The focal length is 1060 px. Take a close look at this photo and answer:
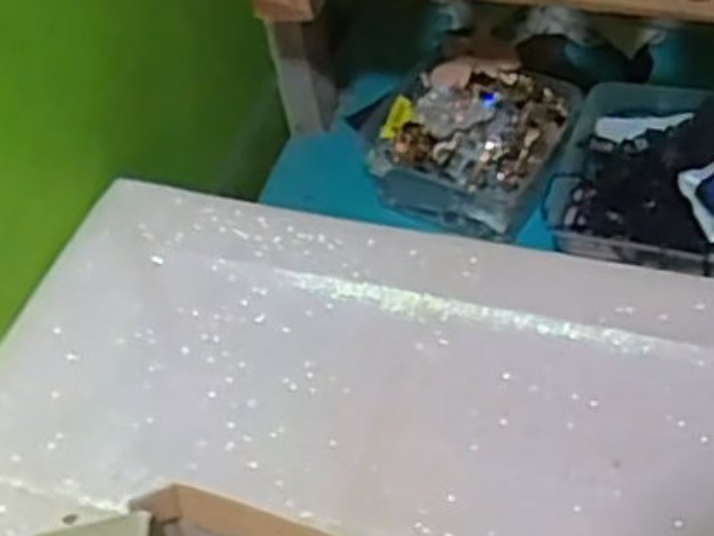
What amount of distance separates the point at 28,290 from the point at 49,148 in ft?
0.332

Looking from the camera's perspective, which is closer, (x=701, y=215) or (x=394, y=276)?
(x=394, y=276)

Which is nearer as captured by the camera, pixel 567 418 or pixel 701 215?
pixel 567 418

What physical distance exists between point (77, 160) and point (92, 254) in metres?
0.080

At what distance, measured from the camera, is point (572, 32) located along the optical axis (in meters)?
1.049

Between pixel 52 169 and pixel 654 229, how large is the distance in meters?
0.449

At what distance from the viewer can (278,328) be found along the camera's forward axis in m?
0.714

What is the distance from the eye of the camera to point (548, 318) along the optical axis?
686 mm

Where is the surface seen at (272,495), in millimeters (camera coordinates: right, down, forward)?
(-49, 134, 644)

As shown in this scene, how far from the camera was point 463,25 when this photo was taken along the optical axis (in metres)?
1.068

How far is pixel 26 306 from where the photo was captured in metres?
0.740

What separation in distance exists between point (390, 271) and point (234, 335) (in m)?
0.112

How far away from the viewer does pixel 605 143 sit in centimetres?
90.1

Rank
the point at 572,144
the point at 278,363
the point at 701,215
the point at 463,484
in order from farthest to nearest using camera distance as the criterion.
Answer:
the point at 572,144 → the point at 701,215 → the point at 278,363 → the point at 463,484

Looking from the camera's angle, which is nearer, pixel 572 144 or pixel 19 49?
pixel 19 49

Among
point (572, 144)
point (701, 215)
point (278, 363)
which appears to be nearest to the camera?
point (278, 363)

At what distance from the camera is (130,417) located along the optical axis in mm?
686

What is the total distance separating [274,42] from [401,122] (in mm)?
133

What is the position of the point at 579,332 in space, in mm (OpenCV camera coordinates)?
(143, 41, 673)

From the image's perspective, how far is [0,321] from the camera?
2.370ft

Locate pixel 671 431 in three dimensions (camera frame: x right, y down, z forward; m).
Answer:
(0.188, 0.098, 0.628)

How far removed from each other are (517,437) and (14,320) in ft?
1.130

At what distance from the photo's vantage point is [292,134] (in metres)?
1.020
